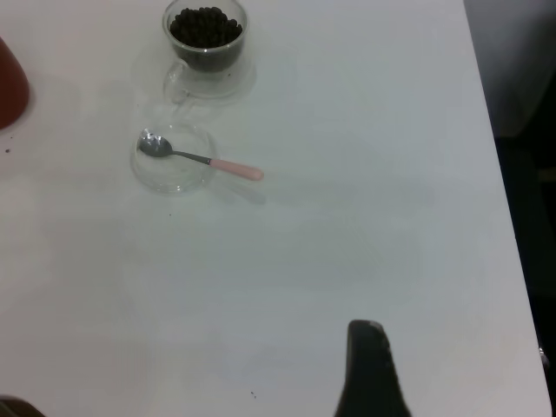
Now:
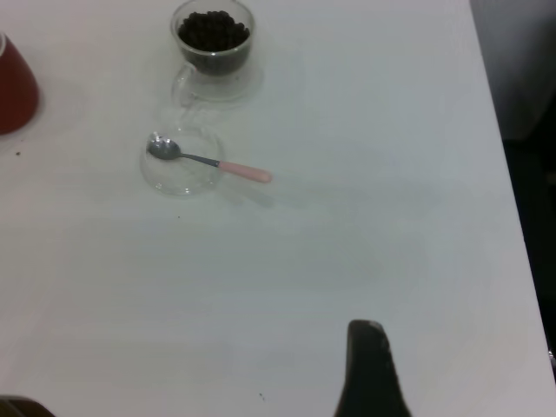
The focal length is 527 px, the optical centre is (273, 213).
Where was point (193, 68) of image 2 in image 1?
[185, 64]
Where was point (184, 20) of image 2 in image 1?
[176, 16]
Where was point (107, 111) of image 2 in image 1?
[98, 108]
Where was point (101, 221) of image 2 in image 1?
[91, 219]
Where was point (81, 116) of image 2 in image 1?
[71, 113]
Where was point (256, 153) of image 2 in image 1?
[248, 150]
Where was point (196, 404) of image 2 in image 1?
[187, 403]
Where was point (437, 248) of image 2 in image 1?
[429, 247]
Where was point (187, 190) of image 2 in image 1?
[178, 188]
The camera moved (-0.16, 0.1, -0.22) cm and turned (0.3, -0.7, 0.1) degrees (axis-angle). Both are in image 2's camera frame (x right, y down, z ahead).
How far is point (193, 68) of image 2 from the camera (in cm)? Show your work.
Same point in image 1: (185, 64)
Lens distortion: small
Without the rotation = (185, 64) rotated by (-0.3, 0.7, -0.1) degrees = (191, 67)
Shift in x = 191 - 193 = -2 px, too small to triangulate
Depth by eye ≈ 57.4 cm
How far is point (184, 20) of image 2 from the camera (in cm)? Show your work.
Same point in image 1: (176, 16)
Lens distortion: small
Without the rotation = (176, 16) rotated by (-0.3, 0.7, -0.1) degrees = (182, 20)
Shift in x = 182 - 184 = -2 px, too small to triangulate
Depth by eye ≈ 55.7 cm
